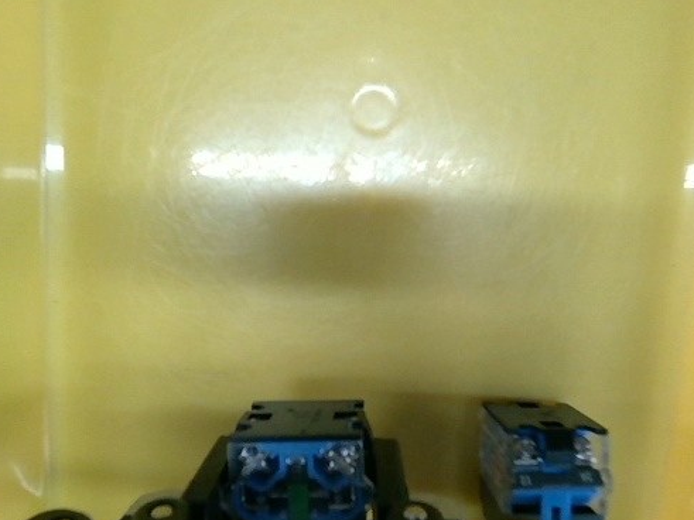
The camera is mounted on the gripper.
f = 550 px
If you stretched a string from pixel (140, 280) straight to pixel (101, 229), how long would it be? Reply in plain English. That's roughly 0.021 m.
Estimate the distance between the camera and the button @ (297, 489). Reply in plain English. Looks like 0.129 m.
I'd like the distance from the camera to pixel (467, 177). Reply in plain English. Maybe 0.180 m.
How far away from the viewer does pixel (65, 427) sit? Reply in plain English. Roughly 0.191 m.
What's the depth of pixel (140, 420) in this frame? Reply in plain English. That's 0.190 m.
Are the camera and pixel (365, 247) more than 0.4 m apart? no
